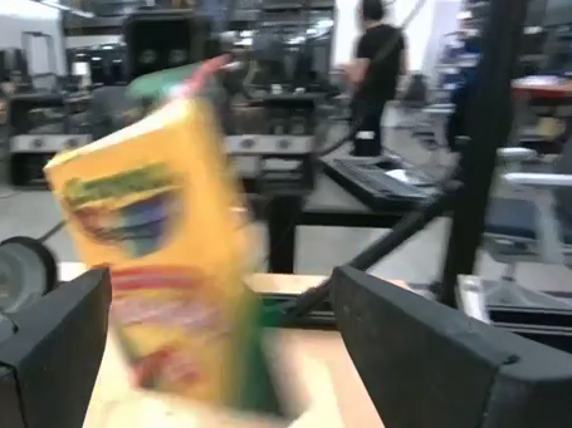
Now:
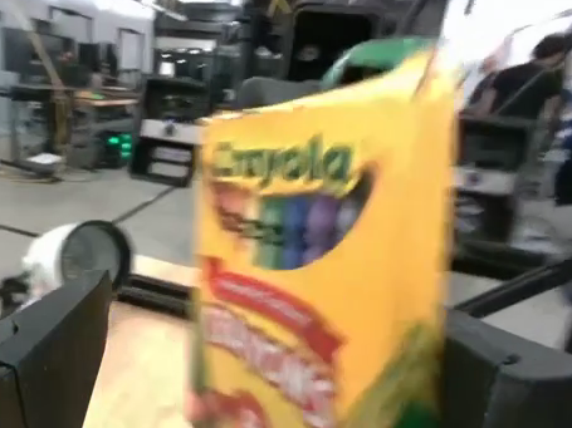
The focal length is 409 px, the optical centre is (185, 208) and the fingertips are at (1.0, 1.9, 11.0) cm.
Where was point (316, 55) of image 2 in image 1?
[154, 57]
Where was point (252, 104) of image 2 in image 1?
[100, 116]
